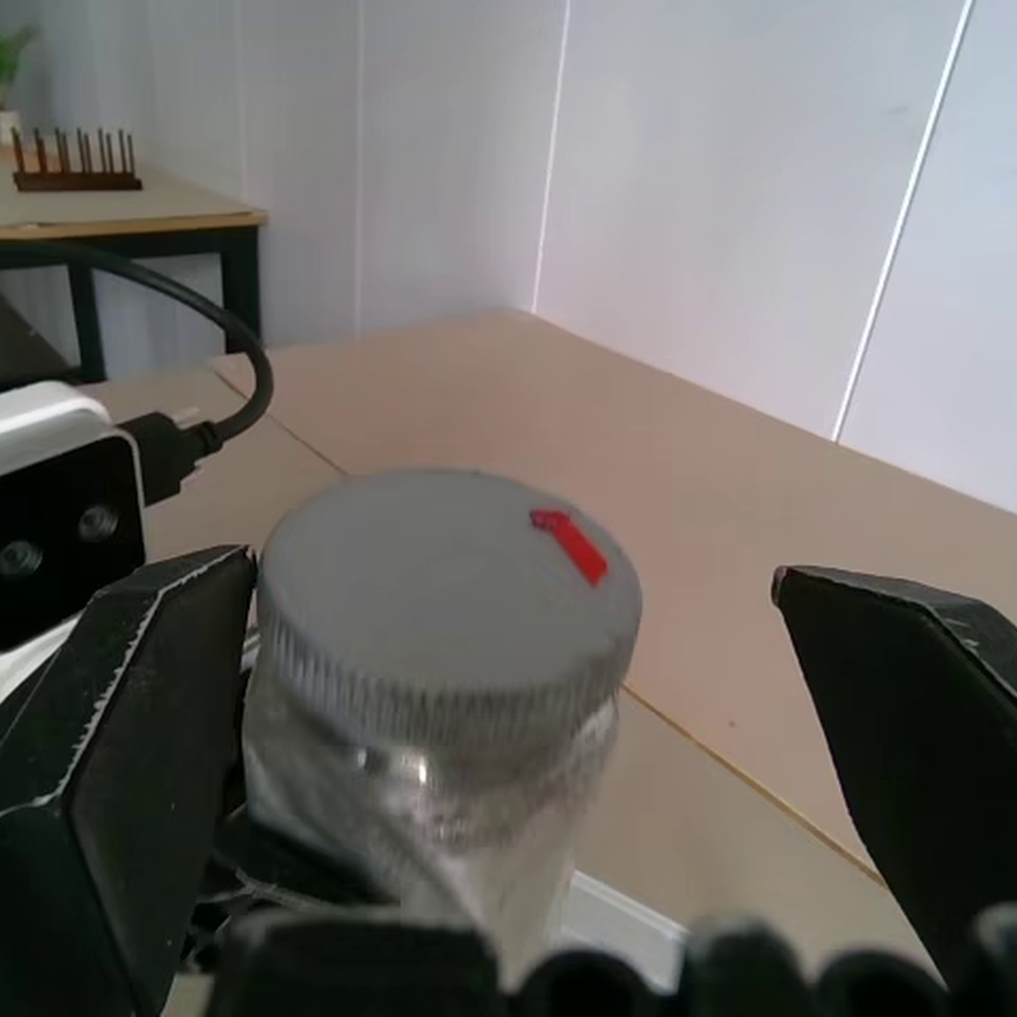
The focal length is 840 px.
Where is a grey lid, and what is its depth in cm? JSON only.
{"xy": [429, 619], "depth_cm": 9.2}
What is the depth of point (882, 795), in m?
0.081
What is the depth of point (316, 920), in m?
0.049
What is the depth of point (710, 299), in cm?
76.4
